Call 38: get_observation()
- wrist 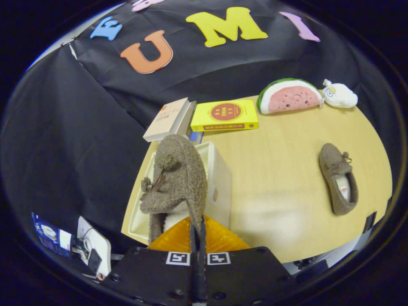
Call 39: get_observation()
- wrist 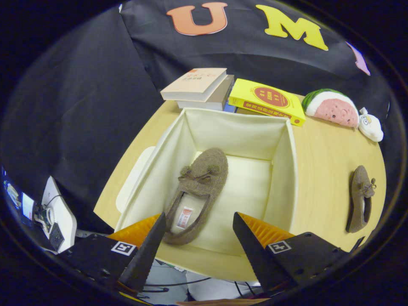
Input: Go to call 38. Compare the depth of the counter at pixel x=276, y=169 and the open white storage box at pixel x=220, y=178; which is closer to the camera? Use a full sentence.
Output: Comparing the counter at pixel x=276, y=169 and the open white storage box at pixel x=220, y=178, the smaller distance from the camera belongs to the open white storage box.
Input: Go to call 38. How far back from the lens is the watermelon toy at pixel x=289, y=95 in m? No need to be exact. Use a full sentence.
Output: Along the camera's viewing axis, the watermelon toy at pixel x=289, y=95 is 0.41 m out.
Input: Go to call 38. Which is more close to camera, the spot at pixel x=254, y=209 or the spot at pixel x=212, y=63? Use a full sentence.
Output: In the depth comparison of the spot at pixel x=254, y=209 and the spot at pixel x=212, y=63, the closer one is the spot at pixel x=254, y=209.
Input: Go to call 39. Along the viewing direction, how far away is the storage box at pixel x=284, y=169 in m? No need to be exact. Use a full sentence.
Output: Seen from the camera, the storage box at pixel x=284, y=169 lies at a depth of 0.18 m.
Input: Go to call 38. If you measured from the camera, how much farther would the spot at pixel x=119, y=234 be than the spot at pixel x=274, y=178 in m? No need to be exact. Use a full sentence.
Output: The spot at pixel x=119, y=234 sits deeper in the scene than the spot at pixel x=274, y=178, by 0.38 m.
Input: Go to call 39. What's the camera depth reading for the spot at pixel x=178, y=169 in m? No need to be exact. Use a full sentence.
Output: Seen from the camera, the spot at pixel x=178, y=169 lies at a depth of 0.25 m.
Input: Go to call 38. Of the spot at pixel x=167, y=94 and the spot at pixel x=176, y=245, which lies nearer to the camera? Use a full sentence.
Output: The nearer to the camera, of the spot at pixel x=167, y=94 and the spot at pixel x=176, y=245, is the spot at pixel x=176, y=245.
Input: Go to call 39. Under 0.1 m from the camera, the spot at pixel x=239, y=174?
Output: No
